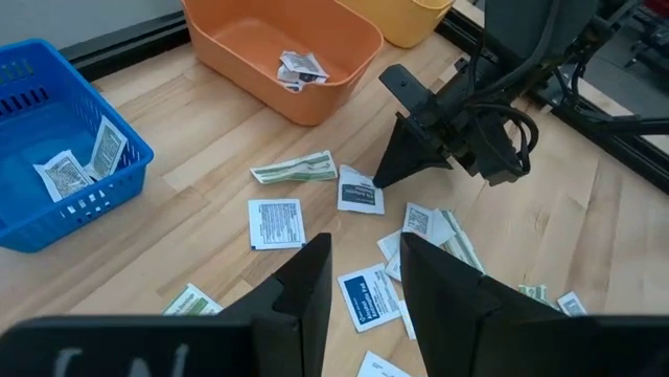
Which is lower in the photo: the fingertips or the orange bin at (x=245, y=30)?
The fingertips
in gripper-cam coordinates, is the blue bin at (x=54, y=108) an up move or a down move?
Up
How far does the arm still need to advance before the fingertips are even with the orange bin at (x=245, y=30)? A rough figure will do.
Approximately 0.39 metres
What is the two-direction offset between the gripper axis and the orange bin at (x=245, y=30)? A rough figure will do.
0.13 metres to the left; 0.10 metres up
